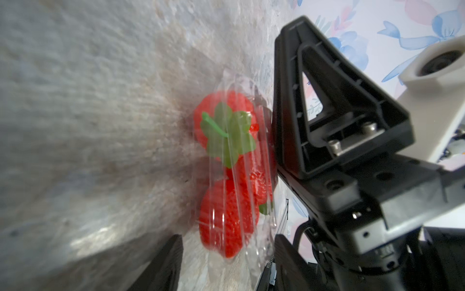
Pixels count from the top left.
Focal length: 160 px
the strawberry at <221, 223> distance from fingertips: 11 mm
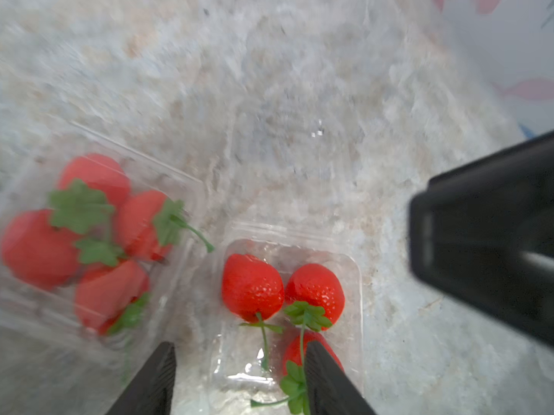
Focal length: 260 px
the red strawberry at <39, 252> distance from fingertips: 111 mm
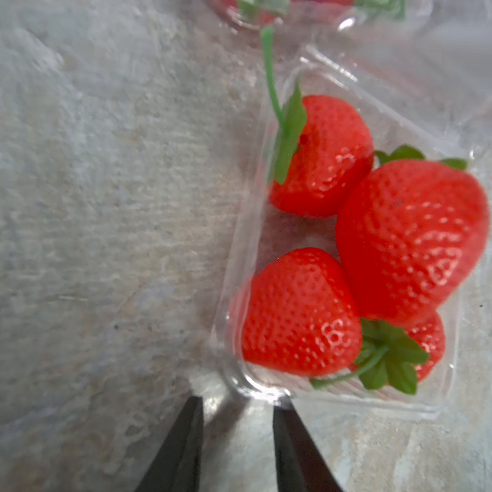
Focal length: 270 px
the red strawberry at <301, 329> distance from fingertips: 36 mm
